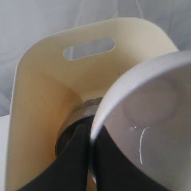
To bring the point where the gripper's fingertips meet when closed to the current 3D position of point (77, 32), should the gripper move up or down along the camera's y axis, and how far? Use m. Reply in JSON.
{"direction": "up", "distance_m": 0.111}

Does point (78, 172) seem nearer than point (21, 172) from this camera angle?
Yes

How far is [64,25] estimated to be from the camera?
32.4 centimetres

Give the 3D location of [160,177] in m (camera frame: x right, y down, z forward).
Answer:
(0.048, 0.061, 0.153)

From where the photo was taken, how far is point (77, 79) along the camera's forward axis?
1.081 ft

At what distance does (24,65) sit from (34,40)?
0.385 ft

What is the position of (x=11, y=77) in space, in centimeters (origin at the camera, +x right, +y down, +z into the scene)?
(-17.4, -3.7, 40.1)

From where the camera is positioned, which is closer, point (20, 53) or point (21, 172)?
point (21, 172)

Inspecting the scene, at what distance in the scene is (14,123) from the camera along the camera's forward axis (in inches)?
7.31

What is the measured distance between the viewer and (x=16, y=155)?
6.69 inches

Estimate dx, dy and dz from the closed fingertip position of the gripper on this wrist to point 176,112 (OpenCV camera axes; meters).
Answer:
(0.066, -0.013, 0.038)

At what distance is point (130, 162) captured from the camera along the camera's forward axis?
0.079 metres

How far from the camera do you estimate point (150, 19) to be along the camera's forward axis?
0.346m

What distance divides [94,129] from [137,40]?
0.637 ft

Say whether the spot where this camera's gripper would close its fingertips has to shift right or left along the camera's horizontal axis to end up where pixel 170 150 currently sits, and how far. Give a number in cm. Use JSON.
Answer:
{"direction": "right", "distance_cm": 6.0}

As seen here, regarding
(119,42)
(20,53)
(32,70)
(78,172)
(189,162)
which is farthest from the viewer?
(20,53)

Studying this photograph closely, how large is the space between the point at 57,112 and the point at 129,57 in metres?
0.140

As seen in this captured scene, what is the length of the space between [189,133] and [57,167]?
117 millimetres

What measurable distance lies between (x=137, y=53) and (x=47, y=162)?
0.188 meters

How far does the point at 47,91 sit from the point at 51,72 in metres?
0.030

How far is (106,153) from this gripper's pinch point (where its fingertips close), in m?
0.037

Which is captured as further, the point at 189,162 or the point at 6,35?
the point at 6,35

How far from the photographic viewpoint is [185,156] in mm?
153

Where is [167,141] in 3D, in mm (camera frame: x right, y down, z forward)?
(56, 36, 159)

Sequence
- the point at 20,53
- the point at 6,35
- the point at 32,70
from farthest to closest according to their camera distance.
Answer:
1. the point at 20,53
2. the point at 6,35
3. the point at 32,70

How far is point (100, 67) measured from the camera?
0.323 m

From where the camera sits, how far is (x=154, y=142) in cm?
16.1
